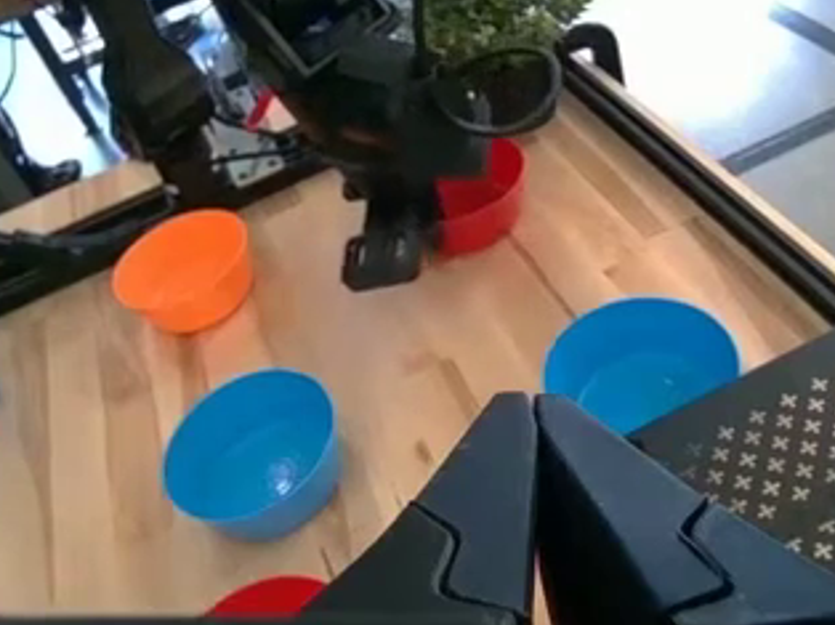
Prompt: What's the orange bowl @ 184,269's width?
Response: Approximately 11.2 cm.

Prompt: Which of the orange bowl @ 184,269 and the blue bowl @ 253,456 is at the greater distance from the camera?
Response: The orange bowl.

